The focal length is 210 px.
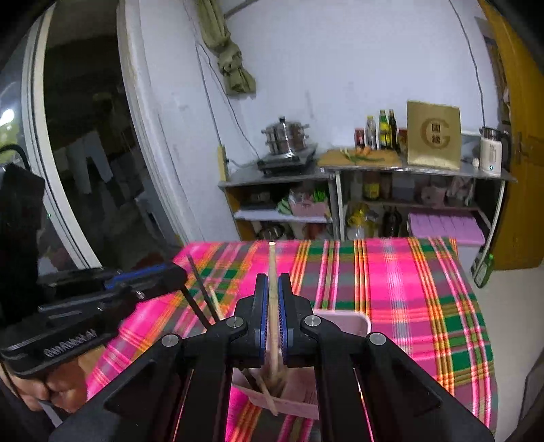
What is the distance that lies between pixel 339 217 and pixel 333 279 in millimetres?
785

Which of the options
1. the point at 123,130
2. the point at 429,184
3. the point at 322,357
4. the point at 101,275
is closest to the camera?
the point at 322,357

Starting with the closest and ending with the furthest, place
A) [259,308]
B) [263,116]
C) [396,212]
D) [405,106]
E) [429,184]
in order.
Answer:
[259,308]
[405,106]
[429,184]
[396,212]
[263,116]

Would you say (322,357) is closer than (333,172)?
Yes

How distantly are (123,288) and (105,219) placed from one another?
9.907 feet

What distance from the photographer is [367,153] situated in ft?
3.295

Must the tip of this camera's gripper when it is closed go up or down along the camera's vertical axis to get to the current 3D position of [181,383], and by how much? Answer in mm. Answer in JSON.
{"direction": "down", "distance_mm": 19}

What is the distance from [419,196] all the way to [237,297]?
4.327 ft

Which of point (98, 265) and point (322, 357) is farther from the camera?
point (98, 265)

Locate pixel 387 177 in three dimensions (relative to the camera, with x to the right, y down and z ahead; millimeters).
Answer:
(755, -325, 1172)

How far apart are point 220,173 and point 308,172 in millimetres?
581

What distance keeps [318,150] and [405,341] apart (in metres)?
1.379

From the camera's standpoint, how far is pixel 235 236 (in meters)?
1.554

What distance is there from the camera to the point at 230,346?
0.228 feet

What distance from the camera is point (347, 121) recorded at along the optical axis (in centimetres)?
120.6

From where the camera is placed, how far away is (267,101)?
1.350 metres

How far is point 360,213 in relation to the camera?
53.92 inches

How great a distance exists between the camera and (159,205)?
169.9cm

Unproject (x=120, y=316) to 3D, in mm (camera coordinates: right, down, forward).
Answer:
(-76, 45, 78)

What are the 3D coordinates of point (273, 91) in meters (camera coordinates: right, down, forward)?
(0.020, -0.996, 1.290)

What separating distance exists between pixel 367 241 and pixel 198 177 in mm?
1015

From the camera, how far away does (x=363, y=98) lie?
107.2cm

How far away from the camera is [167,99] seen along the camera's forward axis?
88.8 cm

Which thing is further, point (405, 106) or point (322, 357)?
point (405, 106)

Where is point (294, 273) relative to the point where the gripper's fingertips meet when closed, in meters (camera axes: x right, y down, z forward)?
(0.053, 0.064, 0.327)

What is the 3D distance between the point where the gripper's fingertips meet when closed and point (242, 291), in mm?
332

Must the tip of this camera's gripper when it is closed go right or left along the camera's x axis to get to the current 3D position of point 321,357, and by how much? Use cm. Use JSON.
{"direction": "right", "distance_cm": 1.7}
